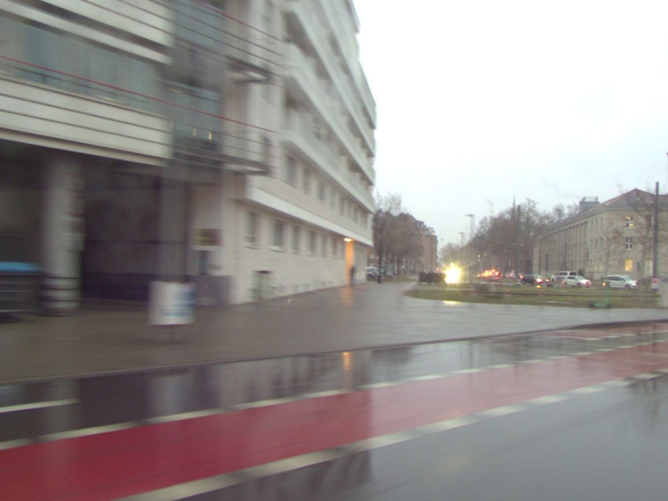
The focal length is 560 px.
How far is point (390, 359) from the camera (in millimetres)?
10277

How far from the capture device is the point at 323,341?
12515 mm

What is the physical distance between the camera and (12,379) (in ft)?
25.3

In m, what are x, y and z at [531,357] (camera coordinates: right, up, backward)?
(3.82, -2.00, -10.78)

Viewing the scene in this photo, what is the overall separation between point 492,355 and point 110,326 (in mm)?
8630

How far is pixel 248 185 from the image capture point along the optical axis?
20.8m

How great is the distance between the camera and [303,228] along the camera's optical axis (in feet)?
102

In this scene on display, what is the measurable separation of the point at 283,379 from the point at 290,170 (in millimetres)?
9849

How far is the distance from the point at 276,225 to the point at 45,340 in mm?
16418

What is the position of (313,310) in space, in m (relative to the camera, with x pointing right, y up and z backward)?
(-0.72, -1.96, -18.91)

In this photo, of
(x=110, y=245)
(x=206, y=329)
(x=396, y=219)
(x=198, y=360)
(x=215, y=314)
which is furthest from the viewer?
(x=396, y=219)

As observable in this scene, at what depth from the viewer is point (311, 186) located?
30711 millimetres

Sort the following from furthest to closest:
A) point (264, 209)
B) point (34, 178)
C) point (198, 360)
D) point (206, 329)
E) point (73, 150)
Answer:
point (264, 209) → point (34, 178) → point (73, 150) → point (206, 329) → point (198, 360)

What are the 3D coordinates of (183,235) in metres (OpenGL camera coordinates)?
(-5.66, 0.53, -20.96)

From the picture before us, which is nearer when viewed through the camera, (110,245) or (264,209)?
(110,245)

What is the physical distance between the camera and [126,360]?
939cm

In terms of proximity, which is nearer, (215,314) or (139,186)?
(215,314)

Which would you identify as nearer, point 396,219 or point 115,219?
point 115,219

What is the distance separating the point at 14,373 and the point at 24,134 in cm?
816

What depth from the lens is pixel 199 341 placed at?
11529 mm

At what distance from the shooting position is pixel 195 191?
20861 millimetres

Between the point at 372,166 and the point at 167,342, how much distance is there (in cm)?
4315

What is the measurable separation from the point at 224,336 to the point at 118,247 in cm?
1141
